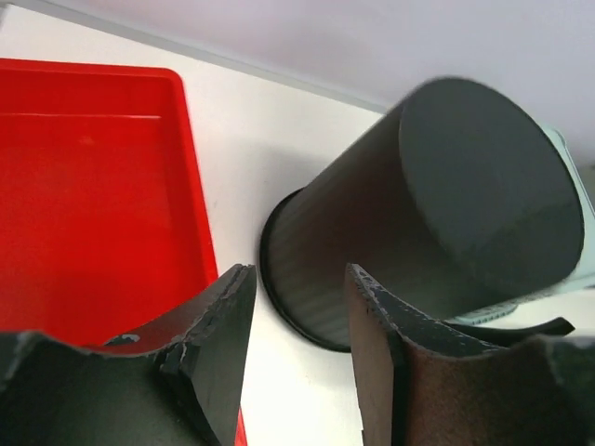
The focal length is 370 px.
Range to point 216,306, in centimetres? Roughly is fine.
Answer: 10 cm.
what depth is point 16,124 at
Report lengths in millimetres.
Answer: 407 mm.
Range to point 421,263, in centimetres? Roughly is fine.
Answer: 26 cm.
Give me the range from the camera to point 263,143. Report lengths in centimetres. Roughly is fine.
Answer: 53 cm.
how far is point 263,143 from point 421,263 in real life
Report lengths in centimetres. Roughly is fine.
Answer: 34 cm.
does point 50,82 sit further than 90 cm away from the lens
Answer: No.
